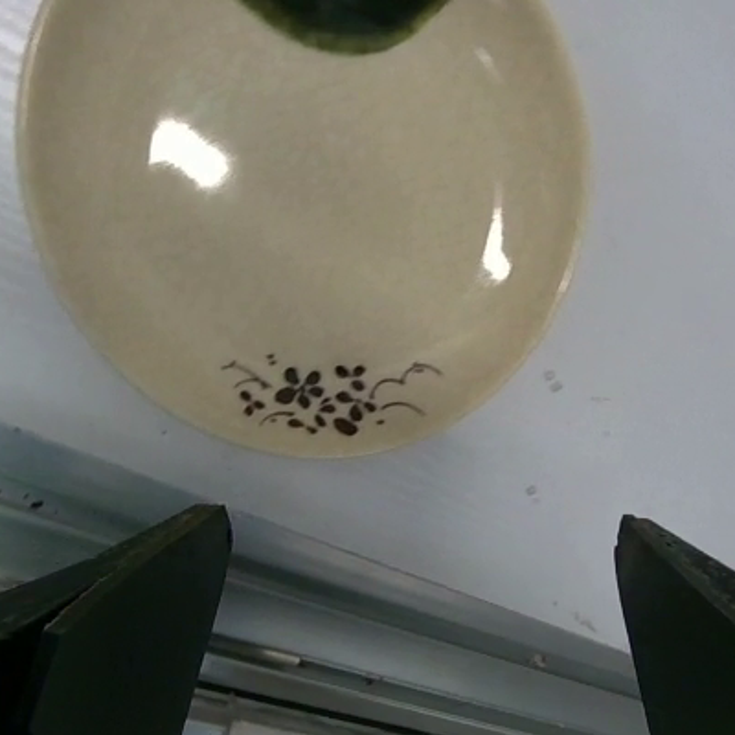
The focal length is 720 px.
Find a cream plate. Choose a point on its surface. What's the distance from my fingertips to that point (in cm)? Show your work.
Where the fingertips would meet: at (417, 528), depth ≈ 14.9 cm
Cream plate: at (313, 247), depth ≈ 20.8 cm
Forward = object depth − fingertip depth = 20.8 − 14.9 = 5.9 cm
Right of the fingertips ≈ -3.2 cm
Down from the fingertips ≈ -7.4 cm
Straight-line distance = √(forward² + right² + down²) = √(5.9² + (-3.2)² + (-7.4)²) = 10.0 cm
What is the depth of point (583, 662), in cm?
30.0
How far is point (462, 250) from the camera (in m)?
0.225
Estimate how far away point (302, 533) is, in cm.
23.5
